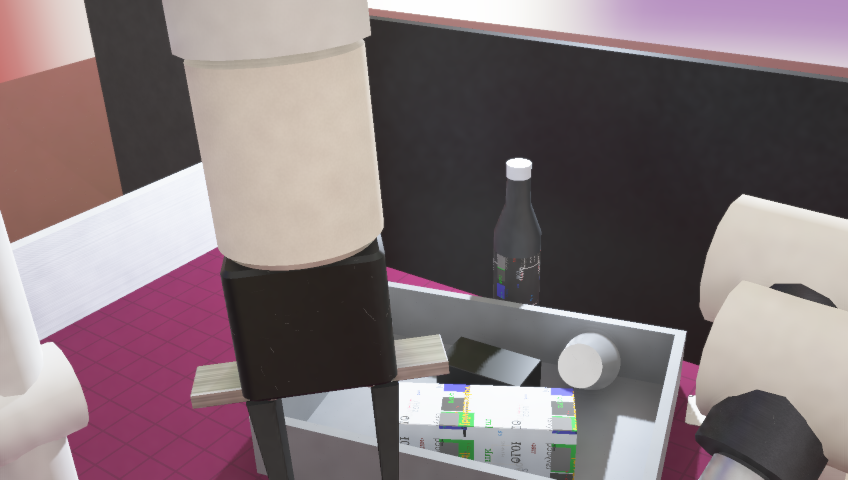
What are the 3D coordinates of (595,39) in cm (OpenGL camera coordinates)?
(107.7, 125.9, -547.0)

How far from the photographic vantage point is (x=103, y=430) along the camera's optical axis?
990 mm

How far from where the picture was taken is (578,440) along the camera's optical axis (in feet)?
3.108

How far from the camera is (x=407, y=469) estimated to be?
83.8 cm

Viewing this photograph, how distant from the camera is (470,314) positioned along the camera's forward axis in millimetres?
1088

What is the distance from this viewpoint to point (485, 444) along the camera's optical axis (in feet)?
2.882

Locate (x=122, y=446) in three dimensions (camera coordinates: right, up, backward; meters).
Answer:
(-0.334, -0.229, -0.965)

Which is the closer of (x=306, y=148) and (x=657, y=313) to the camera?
(x=306, y=148)

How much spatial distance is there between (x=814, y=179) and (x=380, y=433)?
0.995 metres

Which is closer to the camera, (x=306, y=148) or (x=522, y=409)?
(x=306, y=148)

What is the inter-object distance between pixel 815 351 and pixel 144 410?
77.1cm

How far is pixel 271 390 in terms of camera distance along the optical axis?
0.295 meters

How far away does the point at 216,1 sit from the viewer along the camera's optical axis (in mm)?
242

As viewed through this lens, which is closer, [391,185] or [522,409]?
[522,409]

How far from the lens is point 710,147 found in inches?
47.72

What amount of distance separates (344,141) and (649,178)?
3.542ft

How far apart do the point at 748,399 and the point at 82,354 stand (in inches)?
34.82
